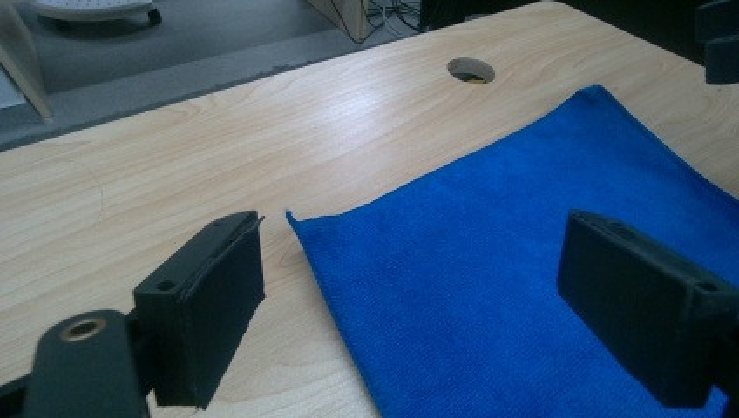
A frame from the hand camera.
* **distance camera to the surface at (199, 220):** 23.9cm
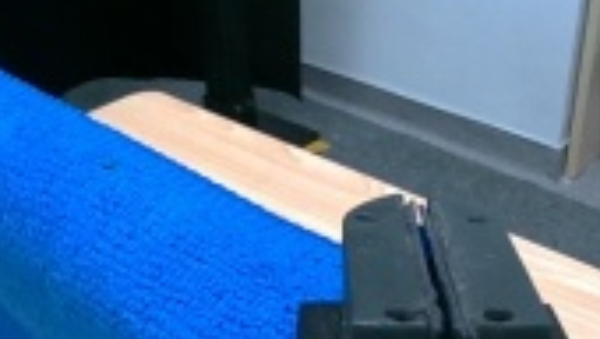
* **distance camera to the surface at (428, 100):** 183.9cm
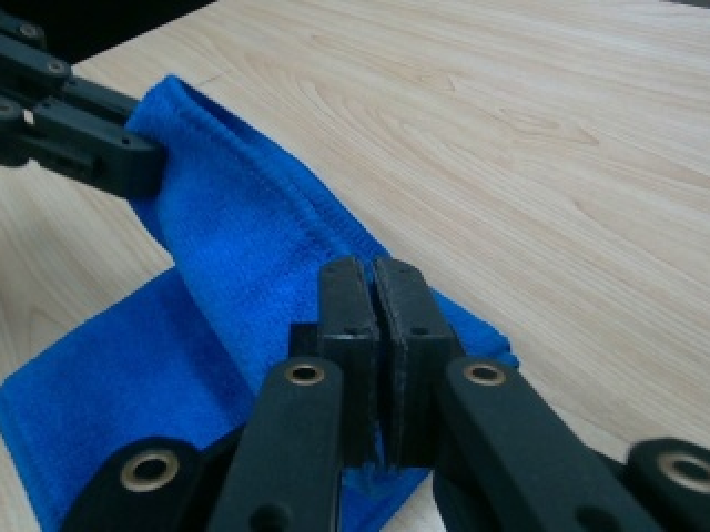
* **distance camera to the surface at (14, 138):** 13.9cm
